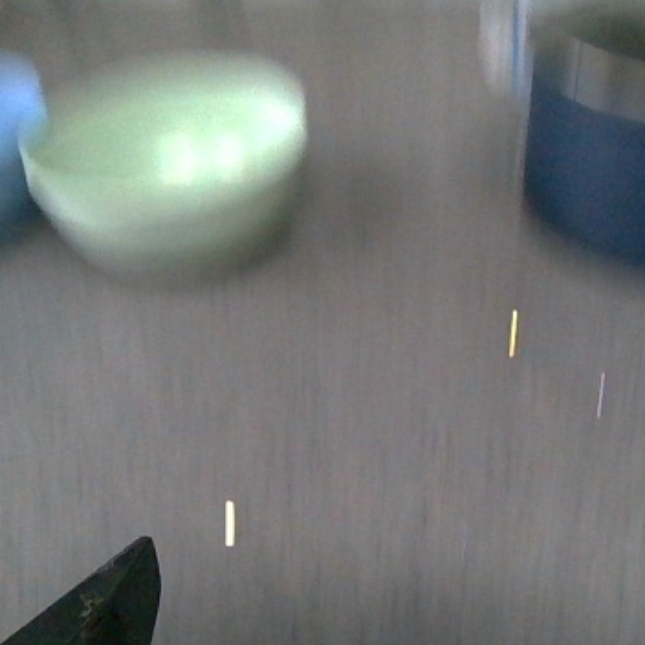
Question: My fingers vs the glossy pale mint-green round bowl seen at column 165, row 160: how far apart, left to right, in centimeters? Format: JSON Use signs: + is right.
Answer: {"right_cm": -13.0}

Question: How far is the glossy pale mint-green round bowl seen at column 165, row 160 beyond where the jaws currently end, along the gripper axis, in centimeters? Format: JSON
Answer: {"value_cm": 33.6}

